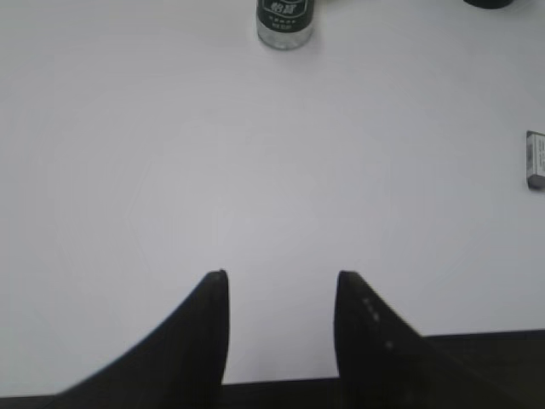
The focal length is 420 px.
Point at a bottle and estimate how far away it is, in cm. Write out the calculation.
Pixel: (284, 20)
Edges: (257, 24), (312, 24)
Apparent size = 312 − 257 = 55 px
Real size ≈ 5.4 cm
Distance = focal length × real size / apparent size = 420 × 5.4 / 55 = 41.2 cm
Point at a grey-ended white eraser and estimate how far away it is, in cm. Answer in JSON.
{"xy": [534, 140], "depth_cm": 38.7}
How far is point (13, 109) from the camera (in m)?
0.387
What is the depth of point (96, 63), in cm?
41.6
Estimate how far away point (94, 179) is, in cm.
35.9
